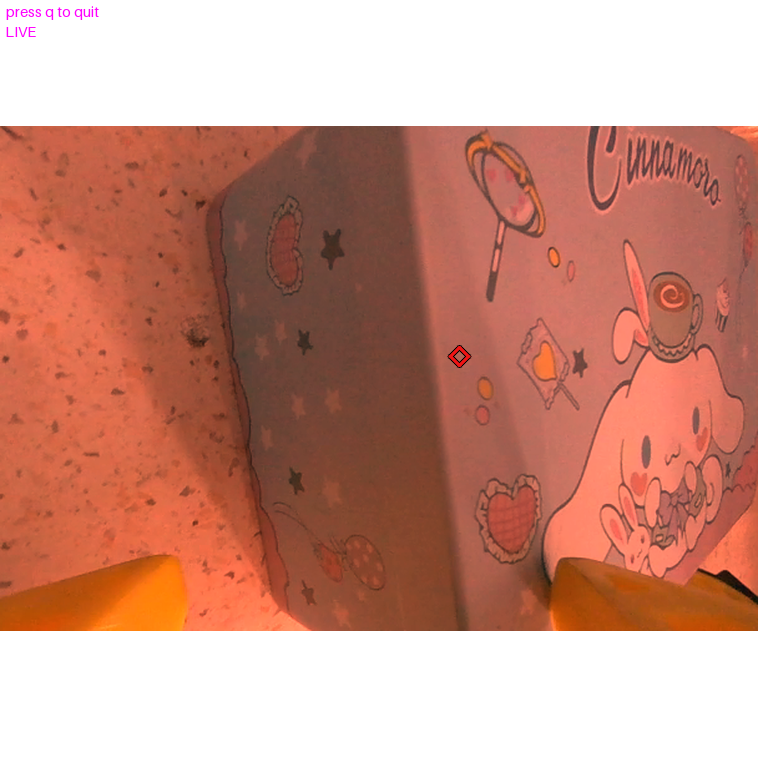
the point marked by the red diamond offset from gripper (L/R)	right: 1.4 centimeters
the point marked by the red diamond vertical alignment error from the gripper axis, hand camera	up: 4.5 centimeters
